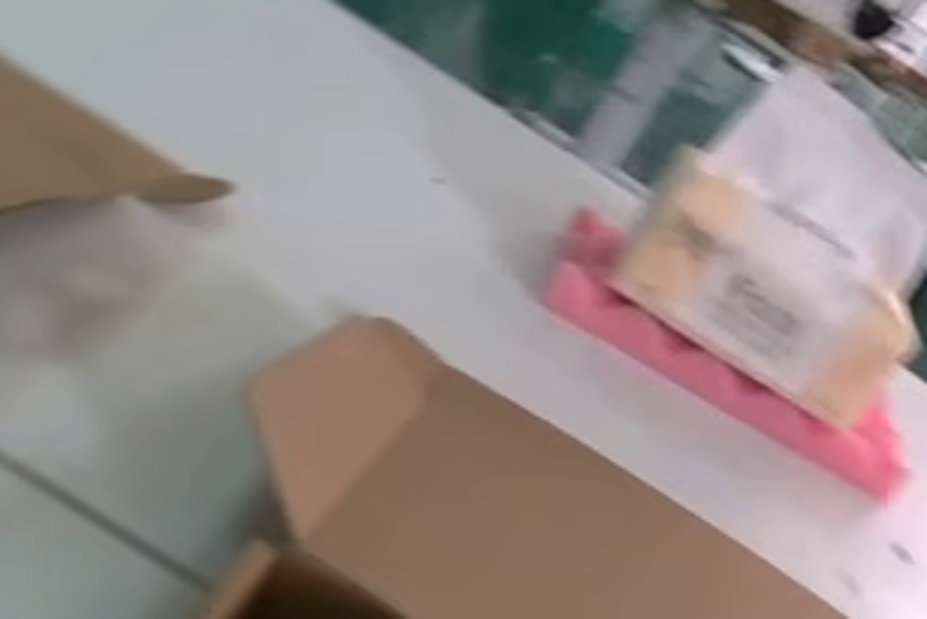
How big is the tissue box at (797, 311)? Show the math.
Physical size ≈ 15.7 cm
Endpoints: (648, 216), (892, 372)
Apparent size = √((892 − 648)² + (372 − 216)²) = 290 px
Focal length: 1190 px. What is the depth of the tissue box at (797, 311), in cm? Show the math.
Distance = focal length × physical size / apparent size = 1190 × 15.7 / 290 = 64.4 cm
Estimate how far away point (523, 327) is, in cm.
62.3
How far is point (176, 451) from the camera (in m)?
0.420
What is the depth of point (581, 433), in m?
0.568
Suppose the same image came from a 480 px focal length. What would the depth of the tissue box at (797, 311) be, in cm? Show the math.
Distance = focal length × physical size / apparent size = 480 × 15.7 / 290 = 26.0 cm
